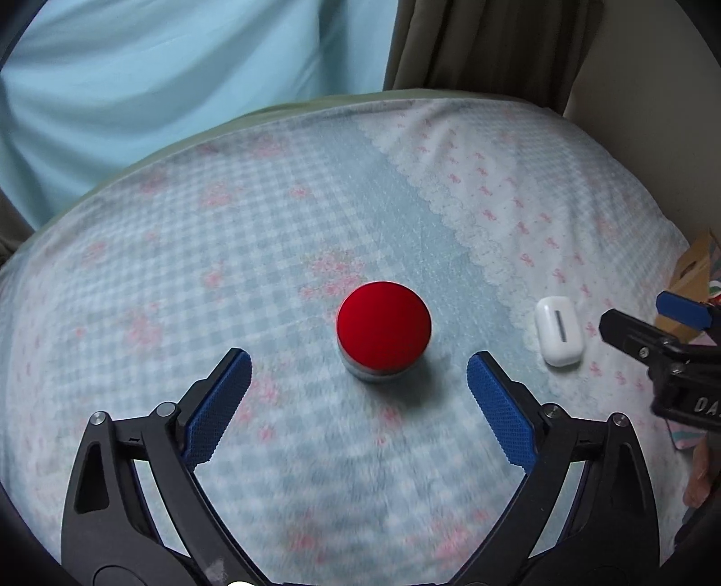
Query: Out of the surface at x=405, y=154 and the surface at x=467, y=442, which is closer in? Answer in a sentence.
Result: Between the surface at x=405, y=154 and the surface at x=467, y=442, the one more in the foreground is the surface at x=467, y=442.
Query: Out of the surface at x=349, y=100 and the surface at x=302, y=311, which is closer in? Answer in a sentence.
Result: Between the surface at x=349, y=100 and the surface at x=302, y=311, the one more in the foreground is the surface at x=302, y=311.
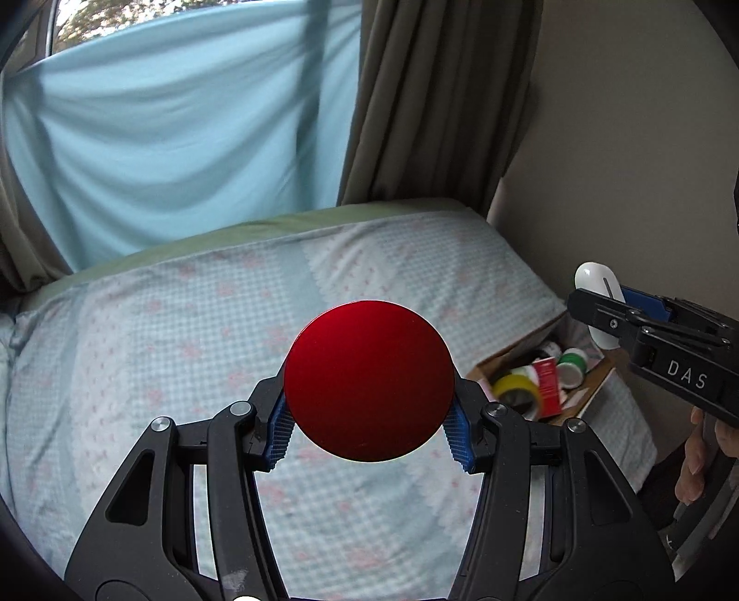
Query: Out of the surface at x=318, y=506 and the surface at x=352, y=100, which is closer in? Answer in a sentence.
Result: Between the surface at x=318, y=506 and the surface at x=352, y=100, the one more in the foreground is the surface at x=318, y=506.
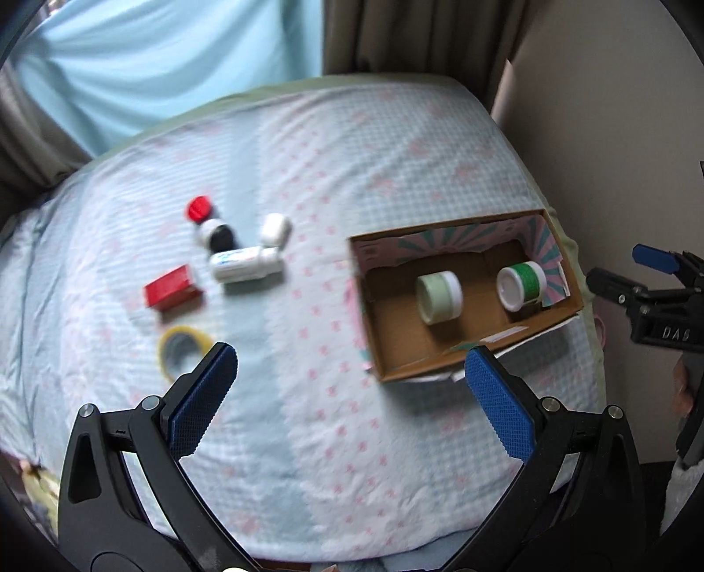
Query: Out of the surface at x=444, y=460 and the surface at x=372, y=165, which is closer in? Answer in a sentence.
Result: Between the surface at x=444, y=460 and the surface at x=372, y=165, the one more in the foreground is the surface at x=444, y=460.
